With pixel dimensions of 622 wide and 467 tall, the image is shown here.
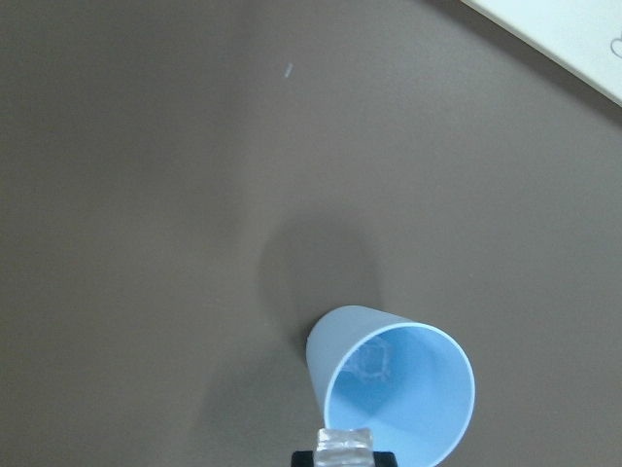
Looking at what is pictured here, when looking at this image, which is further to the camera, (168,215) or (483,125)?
(483,125)

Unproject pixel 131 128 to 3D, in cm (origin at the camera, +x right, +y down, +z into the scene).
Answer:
(-10.0, -6.0, 25.1)

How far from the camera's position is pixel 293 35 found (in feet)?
0.882

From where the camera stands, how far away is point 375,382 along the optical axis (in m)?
0.290

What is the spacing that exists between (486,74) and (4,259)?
0.312 m

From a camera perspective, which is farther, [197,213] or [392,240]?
[392,240]

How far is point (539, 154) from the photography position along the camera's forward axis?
12.49 inches

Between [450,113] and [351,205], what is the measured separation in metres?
0.091

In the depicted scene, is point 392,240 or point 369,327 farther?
point 392,240

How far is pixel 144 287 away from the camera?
10.23 inches

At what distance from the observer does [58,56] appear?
0.240 m

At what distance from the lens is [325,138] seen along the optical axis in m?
0.279

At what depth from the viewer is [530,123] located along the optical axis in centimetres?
31.3

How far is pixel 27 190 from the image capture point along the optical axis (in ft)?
0.791

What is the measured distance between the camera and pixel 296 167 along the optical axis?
0.276 meters

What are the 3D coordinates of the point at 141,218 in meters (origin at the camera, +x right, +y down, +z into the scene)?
(-0.096, -0.010, 0.256)

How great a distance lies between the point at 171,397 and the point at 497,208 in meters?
0.244

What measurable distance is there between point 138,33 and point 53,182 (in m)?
0.093

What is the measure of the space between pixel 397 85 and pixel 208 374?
0.214m

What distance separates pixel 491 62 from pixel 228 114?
0.586ft

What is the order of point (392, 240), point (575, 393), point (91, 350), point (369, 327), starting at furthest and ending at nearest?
point (575, 393) → point (392, 240) → point (91, 350) → point (369, 327)

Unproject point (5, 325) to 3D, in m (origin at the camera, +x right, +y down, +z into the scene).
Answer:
(-0.165, 0.048, 0.243)

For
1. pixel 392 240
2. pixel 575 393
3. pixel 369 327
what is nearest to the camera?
pixel 369 327
